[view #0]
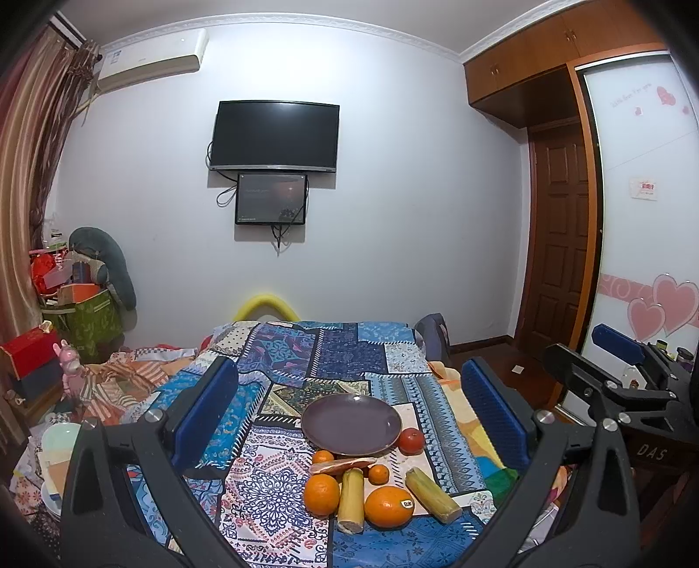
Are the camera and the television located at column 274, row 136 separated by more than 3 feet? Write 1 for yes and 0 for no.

1

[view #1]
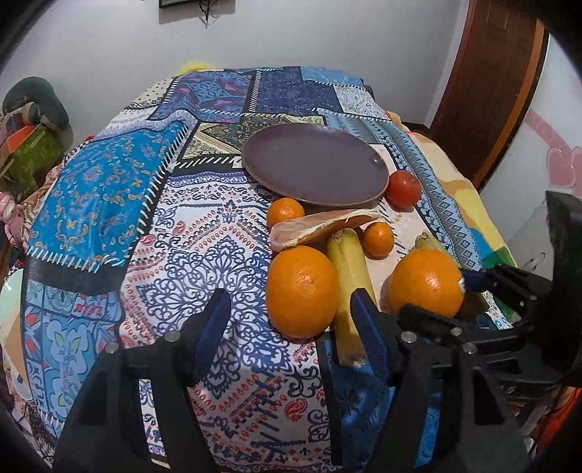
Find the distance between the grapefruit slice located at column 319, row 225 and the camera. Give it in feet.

That's 0.5 feet.

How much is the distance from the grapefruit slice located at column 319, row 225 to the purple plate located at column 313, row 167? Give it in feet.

That's roughly 0.5 feet.

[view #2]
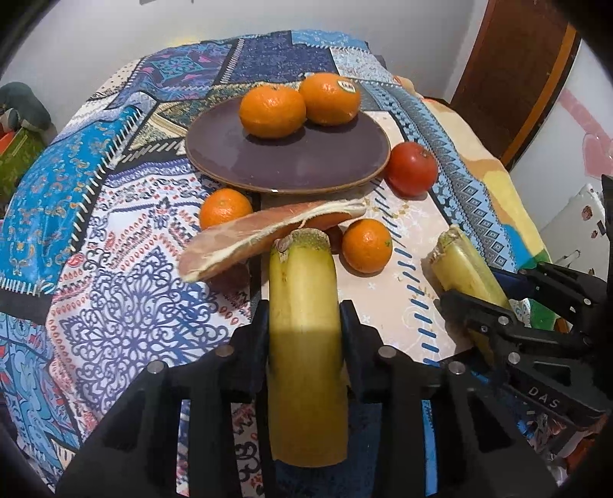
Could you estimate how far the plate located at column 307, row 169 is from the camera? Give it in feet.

0.6 feet.

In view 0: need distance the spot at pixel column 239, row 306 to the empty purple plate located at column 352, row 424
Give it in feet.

Approximately 4.0 feet.

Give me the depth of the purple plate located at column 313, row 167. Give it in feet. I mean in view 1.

Its depth is about 0.9 feet.

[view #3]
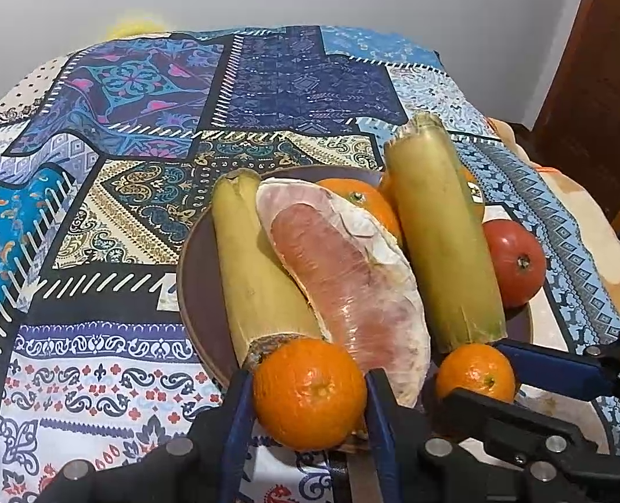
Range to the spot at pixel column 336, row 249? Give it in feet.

0.4 feet or so.

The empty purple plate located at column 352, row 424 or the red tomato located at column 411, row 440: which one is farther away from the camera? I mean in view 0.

The empty purple plate, it's more distant.

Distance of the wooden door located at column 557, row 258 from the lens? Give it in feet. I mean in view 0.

The depth is 5.5 feet.

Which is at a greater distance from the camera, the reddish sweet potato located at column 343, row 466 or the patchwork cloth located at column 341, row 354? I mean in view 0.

The patchwork cloth sits farther back.

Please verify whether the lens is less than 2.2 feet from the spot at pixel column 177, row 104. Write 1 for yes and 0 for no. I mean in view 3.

1

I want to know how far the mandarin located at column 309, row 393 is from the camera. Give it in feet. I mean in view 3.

I'd estimate 0.3 feet.

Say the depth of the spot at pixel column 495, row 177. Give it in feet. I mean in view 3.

About 1.0 feet from the camera.

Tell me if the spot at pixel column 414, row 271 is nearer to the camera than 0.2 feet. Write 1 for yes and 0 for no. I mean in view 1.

0

